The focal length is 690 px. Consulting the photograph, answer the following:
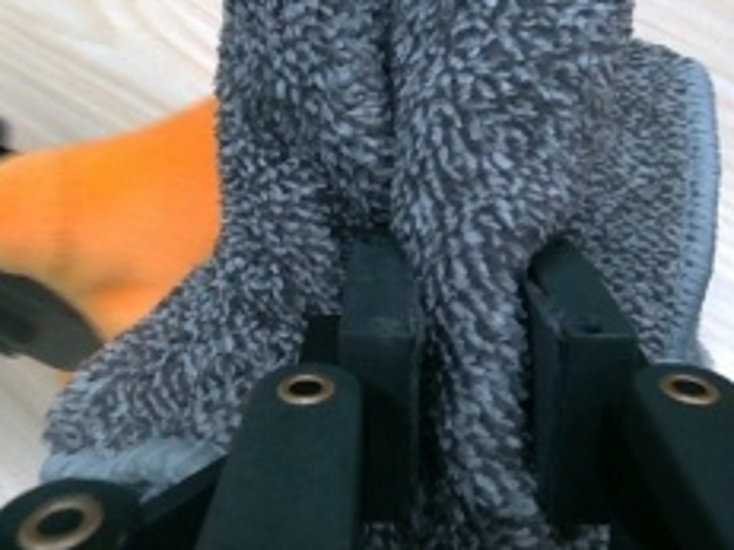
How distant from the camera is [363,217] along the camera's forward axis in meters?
0.093

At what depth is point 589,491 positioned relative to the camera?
76 millimetres

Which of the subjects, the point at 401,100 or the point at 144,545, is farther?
the point at 401,100

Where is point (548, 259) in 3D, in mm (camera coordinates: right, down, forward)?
(23, -2, 86)

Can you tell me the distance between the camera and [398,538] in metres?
0.083

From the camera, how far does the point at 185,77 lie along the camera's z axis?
271 mm

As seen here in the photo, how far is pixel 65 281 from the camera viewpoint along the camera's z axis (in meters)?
0.137

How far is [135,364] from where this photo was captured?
0.095 meters

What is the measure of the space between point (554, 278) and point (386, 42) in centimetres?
3.8

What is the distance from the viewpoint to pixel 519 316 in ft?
0.272

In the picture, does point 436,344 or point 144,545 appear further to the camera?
point 436,344

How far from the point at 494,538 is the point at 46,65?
27.1 cm

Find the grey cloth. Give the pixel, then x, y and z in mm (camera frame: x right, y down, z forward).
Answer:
(471, 58), at (13, -26, 82)

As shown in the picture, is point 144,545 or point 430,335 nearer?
point 144,545

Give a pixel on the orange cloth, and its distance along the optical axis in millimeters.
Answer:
(96, 220), 131 millimeters

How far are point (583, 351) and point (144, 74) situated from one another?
0.807 ft

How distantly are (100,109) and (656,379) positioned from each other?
248 millimetres

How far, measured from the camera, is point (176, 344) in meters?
0.092

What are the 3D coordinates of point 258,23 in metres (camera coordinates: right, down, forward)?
(-0.014, -0.033, 0.090)
